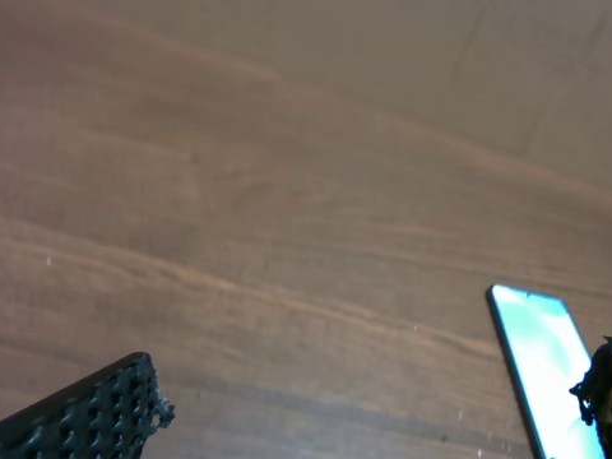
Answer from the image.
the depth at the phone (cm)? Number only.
32.0
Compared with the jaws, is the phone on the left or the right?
right
